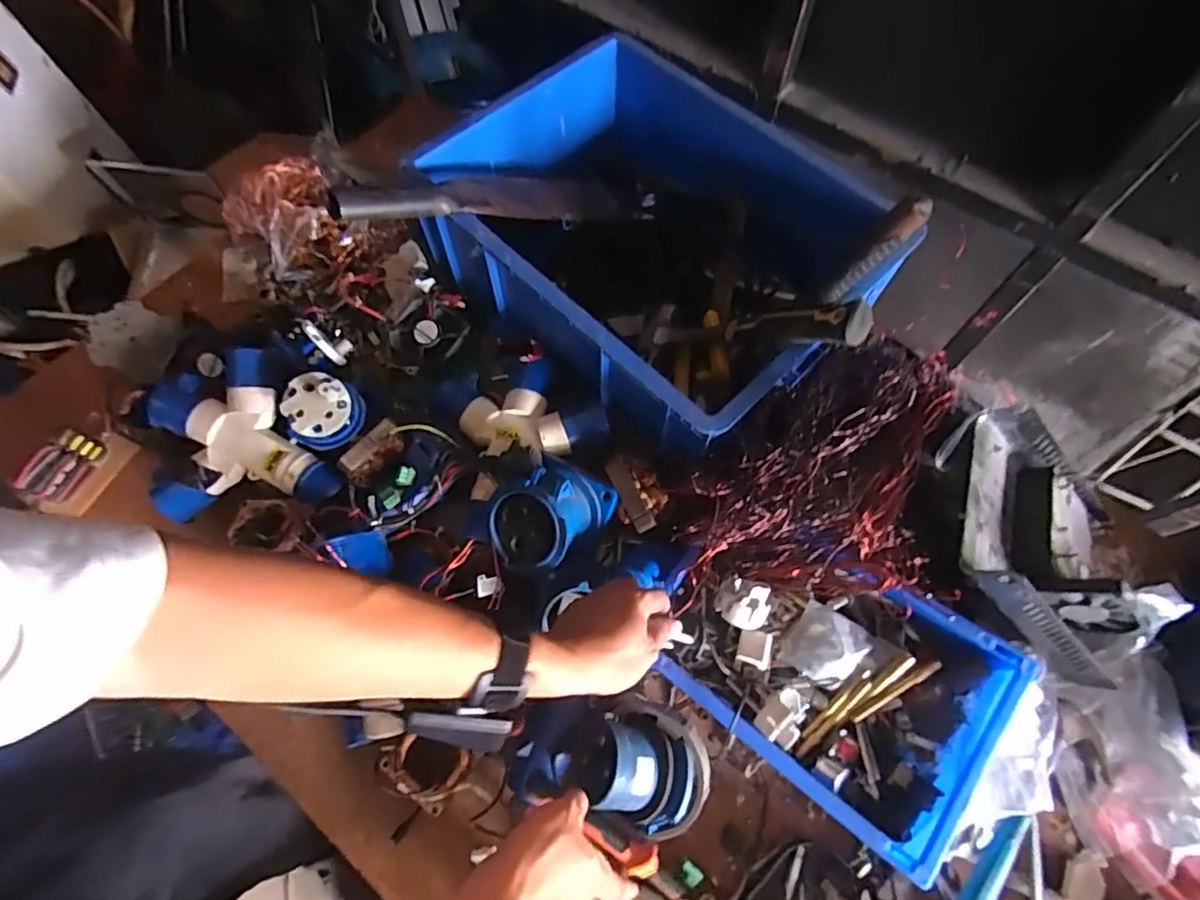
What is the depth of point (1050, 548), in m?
0.529
